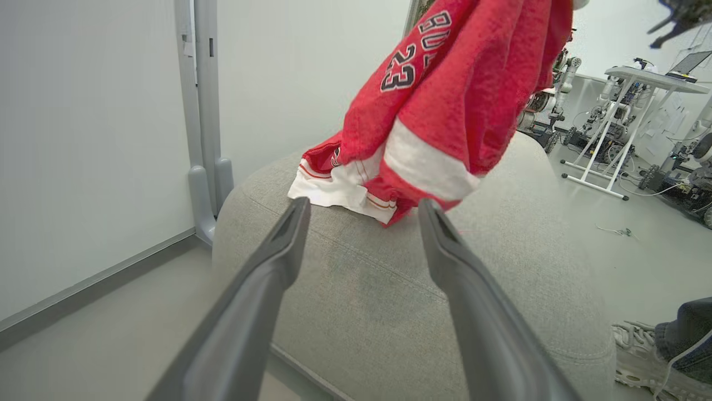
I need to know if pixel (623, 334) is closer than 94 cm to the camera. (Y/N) Y
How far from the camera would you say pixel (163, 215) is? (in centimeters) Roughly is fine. 60 cm
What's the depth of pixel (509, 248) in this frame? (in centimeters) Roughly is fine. 34 cm
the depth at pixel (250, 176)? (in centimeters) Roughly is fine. 44 cm
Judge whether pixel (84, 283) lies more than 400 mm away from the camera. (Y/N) Y
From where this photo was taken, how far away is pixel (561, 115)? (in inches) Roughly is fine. 90 in
